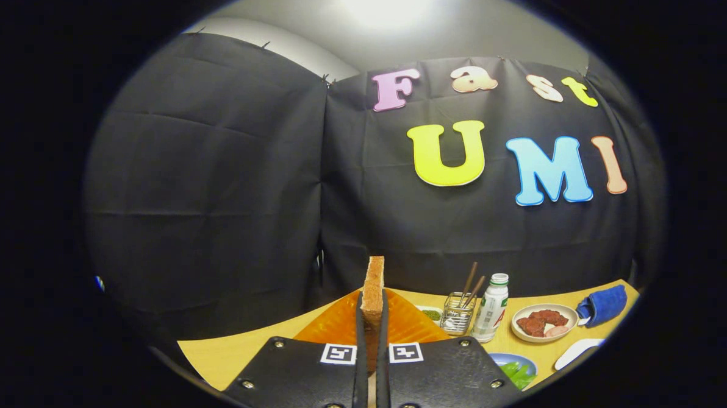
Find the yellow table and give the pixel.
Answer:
(219,354)

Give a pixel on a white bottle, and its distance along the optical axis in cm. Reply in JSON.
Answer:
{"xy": [491, 307], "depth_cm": 27.9}

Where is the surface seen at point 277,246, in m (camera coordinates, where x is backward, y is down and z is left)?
(-0.800, 0.211, 0.378)

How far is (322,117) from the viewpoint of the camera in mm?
1040

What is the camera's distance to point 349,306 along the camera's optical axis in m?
0.111

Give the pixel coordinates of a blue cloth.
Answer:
[602, 304]

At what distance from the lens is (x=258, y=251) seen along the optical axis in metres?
0.728

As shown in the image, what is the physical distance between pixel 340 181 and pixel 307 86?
0.714 meters

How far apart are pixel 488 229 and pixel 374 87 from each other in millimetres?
1008

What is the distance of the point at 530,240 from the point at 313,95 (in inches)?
52.21

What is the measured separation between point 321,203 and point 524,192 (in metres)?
0.910

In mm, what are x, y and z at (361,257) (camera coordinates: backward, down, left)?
(-843, 267, 8)

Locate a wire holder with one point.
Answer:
(457, 318)

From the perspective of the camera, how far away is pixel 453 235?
65.2 centimetres

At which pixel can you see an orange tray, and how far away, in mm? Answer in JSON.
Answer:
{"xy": [411, 324], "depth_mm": 85}

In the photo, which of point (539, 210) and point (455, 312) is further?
point (539, 210)

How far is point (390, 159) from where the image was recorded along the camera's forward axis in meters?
0.831

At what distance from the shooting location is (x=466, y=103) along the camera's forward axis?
0.689 m

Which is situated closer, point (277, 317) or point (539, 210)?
point (539, 210)

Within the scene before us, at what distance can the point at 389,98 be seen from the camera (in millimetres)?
894

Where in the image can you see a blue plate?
[502, 358]

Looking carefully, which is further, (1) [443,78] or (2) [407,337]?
(1) [443,78]

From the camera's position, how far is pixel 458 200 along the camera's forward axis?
666mm
